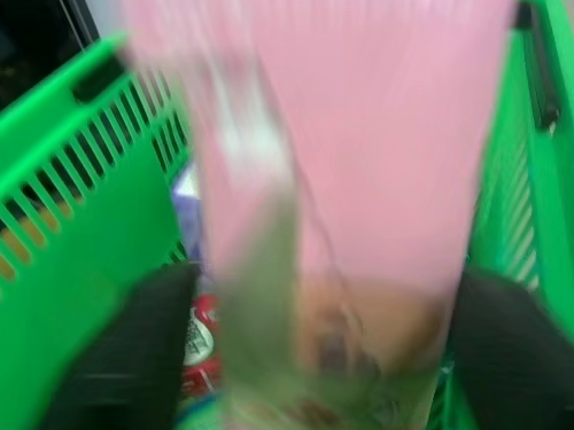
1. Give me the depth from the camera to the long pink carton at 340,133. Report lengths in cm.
7.0 centimeters or so.
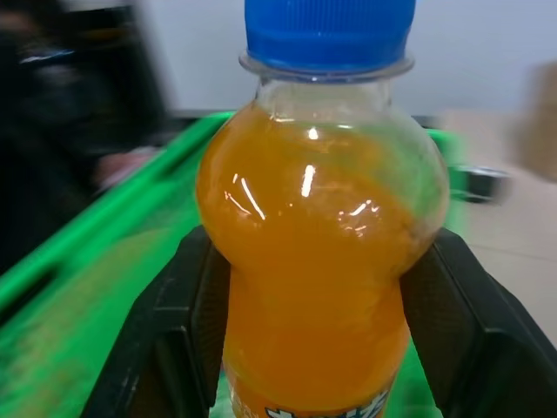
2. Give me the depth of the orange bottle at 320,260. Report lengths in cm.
6.6 centimeters or so.
